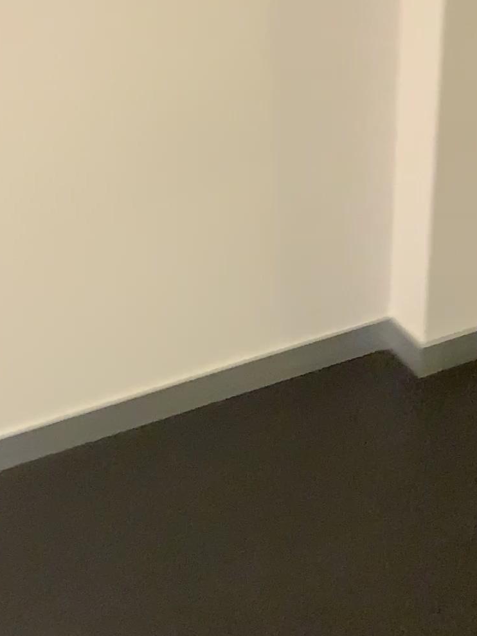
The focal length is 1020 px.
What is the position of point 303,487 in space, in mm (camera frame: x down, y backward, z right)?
(329, -1979, 125)

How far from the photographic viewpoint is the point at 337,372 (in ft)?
7.45

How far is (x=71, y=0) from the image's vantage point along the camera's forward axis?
1.66 meters

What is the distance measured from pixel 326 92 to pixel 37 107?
553mm

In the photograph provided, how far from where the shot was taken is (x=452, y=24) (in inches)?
72.4

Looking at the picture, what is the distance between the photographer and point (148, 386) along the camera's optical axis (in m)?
2.12

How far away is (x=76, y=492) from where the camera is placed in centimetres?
199

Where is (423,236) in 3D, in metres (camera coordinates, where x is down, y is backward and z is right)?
(-0.16, -2.09, 0.37)

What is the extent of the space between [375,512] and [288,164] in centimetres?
68

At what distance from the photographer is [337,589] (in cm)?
177

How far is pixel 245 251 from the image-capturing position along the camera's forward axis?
2.06 meters

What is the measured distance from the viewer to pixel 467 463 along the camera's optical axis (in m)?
2.01

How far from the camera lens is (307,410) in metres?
2.17

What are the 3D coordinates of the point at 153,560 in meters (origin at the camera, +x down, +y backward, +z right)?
(0.44, -1.84, -0.15)
